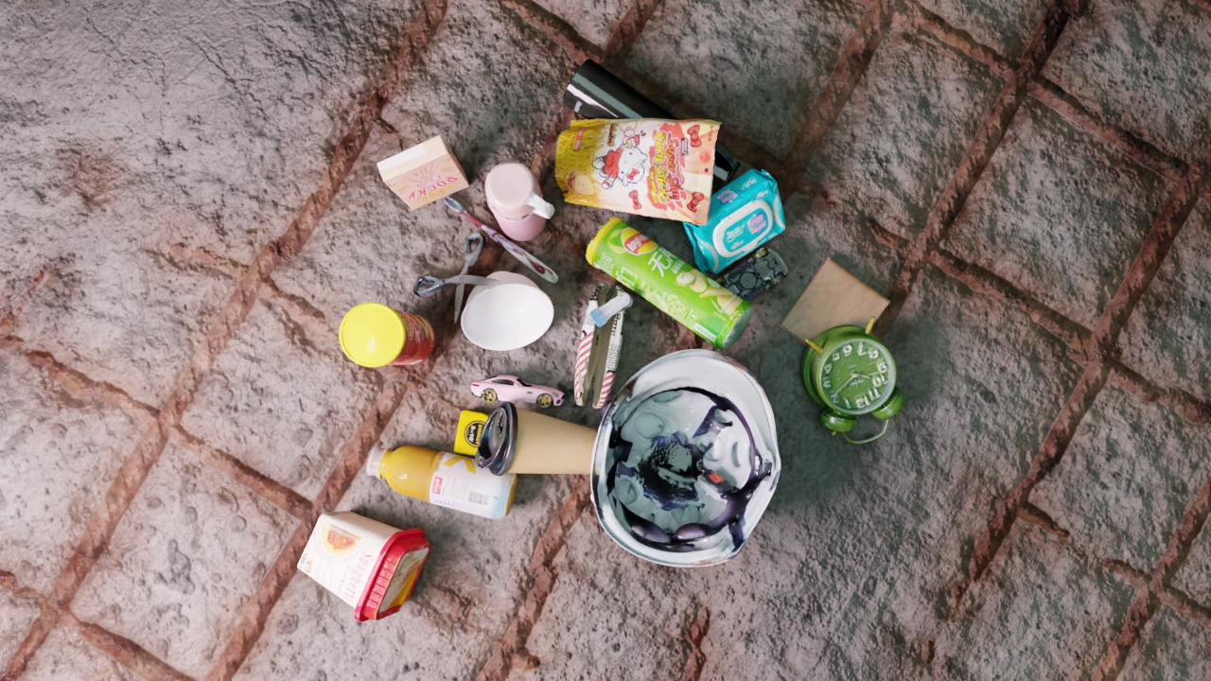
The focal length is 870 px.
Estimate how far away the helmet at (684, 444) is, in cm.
108.1
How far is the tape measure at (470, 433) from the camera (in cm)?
113.8
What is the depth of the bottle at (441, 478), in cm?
111.5
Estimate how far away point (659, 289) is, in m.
1.068
